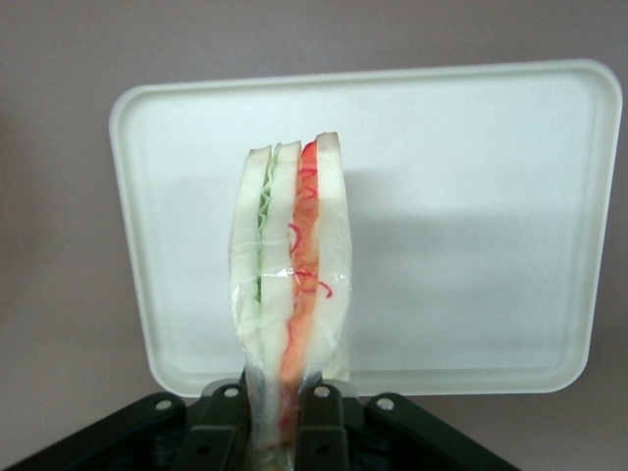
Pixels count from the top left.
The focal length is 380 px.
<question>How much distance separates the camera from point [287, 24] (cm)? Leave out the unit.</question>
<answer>28.1</answer>
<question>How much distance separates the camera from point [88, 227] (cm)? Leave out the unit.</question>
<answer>32.5</answer>
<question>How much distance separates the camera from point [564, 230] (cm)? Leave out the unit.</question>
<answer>30.4</answer>
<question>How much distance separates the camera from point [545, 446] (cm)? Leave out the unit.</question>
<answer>35.1</answer>
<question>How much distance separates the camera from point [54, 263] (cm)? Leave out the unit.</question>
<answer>33.4</answer>
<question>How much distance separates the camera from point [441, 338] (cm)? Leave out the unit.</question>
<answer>33.0</answer>
